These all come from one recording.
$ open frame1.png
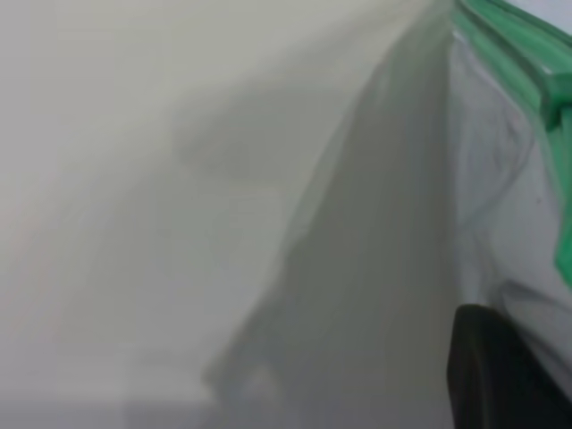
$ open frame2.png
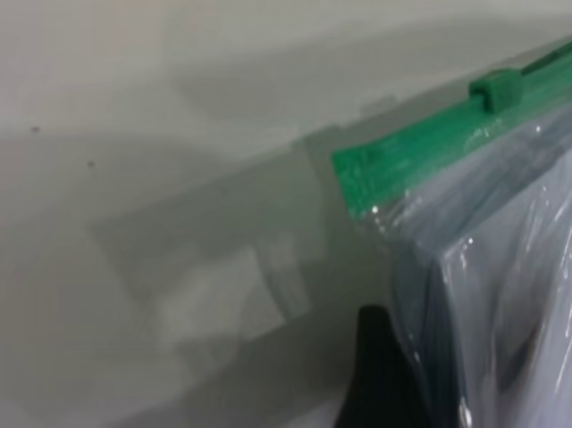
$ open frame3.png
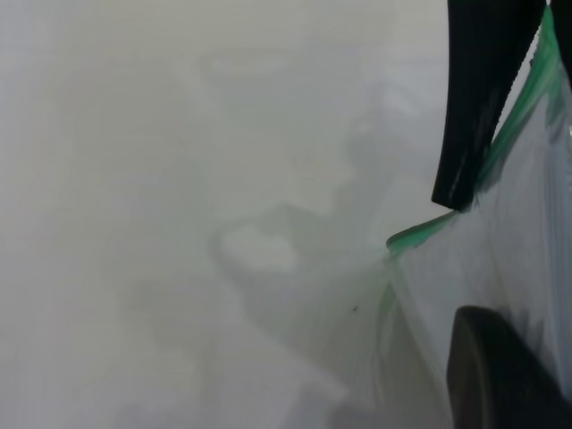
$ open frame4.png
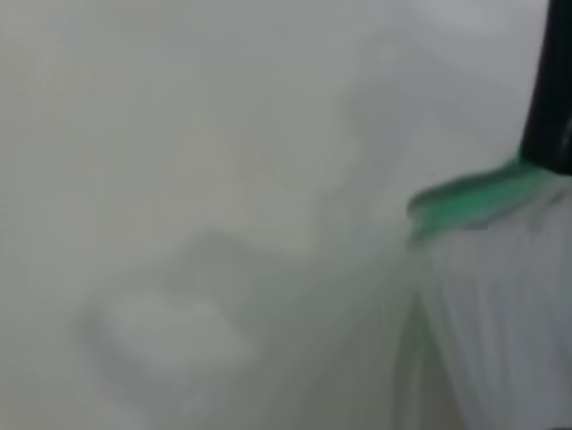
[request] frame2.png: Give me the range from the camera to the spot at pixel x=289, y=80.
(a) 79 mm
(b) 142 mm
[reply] (b) 142 mm
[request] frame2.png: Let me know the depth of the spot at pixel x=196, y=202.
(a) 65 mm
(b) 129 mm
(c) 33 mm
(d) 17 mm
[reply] (b) 129 mm
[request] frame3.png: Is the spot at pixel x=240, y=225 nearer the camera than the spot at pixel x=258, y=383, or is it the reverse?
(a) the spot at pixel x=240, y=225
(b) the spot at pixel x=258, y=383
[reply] (b) the spot at pixel x=258, y=383
